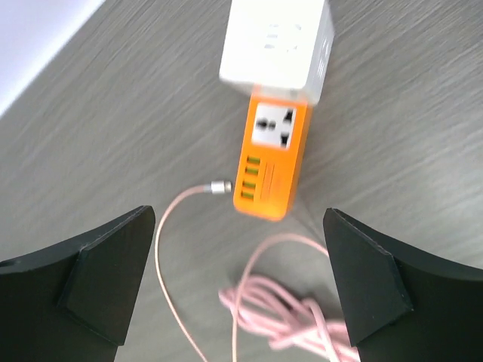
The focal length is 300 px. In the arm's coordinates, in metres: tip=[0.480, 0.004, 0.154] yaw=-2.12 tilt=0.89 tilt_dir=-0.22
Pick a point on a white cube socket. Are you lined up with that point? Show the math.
White cube socket: pixel (277, 48)
Spot straight below the gripper: (286, 197)
Gap right in the image ≈ 0.009 m (as if seen from straight overhead; perspective puts the point's pixel left of the landing spot)
Gap up in the image ≈ 0.097 m
Image right, in the arm's axes = (cos(yaw), sin(yaw)) = (cos(-2.12), sin(-2.12)) = (-0.522, -0.853)
Image up, in the arm's axes = (-sin(yaw), cos(yaw)) = (0.853, -0.522)
Move = gap right × image right + gap up × image up = 0.009 × (-0.522, -0.853) + 0.097 × (0.853, -0.522) = (0.078, -0.058) m
Target = tip + move = (0.480, 0.004) + (0.078, -0.058) = (0.558, -0.054) m
Distance to move = √(0.078² + (-0.058)²) = 0.097 m
Lined up (within 0.02 m)? 0.097 ≥ 0.02, so no
